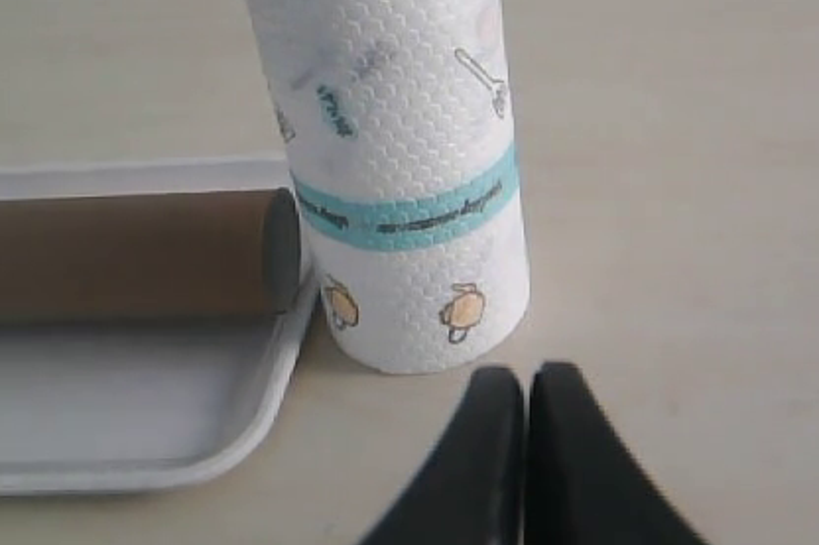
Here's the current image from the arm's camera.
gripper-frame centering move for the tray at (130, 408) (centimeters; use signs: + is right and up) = (-15, -13)
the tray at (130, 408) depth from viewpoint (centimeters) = 36
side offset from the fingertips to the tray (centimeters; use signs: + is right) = -15
